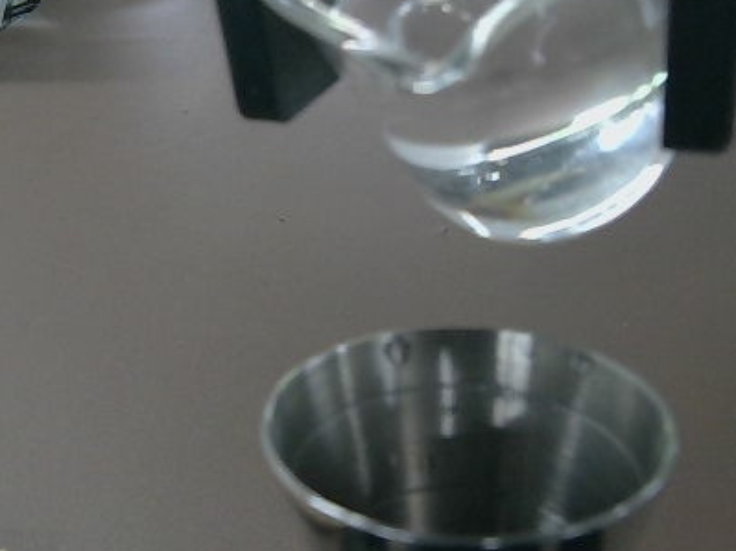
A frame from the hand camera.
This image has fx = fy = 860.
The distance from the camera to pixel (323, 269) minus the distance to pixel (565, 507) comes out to 332 millimeters.
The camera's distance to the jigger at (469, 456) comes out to 125 millimeters.
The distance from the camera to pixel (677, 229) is 436 millimeters.
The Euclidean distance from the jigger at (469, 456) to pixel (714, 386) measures 265 millimeters.
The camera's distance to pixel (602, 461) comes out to 113 millimeters.
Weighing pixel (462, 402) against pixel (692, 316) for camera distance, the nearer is pixel (462, 402).
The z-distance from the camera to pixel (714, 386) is 356 millimeters.
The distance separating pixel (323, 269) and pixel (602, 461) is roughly 343 millimeters.
